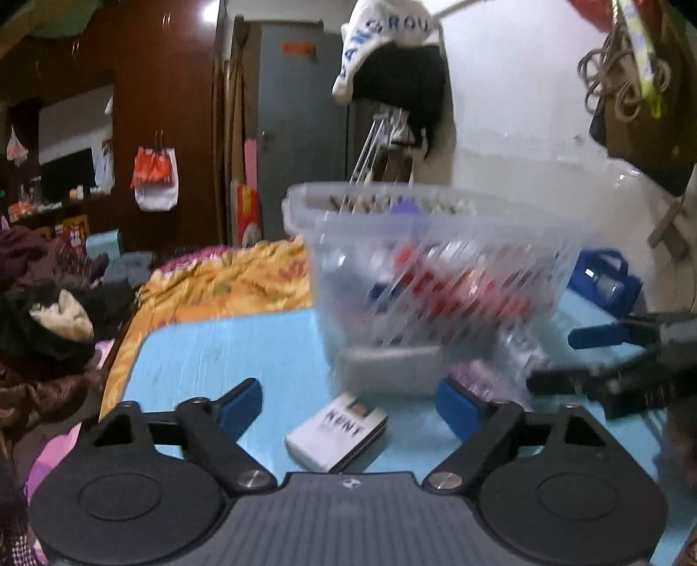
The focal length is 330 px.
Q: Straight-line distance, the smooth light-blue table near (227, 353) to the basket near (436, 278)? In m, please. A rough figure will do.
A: 0.19
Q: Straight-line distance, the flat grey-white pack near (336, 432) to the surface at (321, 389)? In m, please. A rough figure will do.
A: 0.06
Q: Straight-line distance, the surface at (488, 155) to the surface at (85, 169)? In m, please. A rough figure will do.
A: 2.83
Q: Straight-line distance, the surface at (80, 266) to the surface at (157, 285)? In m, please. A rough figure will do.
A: 0.48
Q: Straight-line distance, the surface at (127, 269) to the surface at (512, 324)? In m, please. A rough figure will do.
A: 1.36
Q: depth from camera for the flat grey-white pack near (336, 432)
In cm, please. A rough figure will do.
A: 18
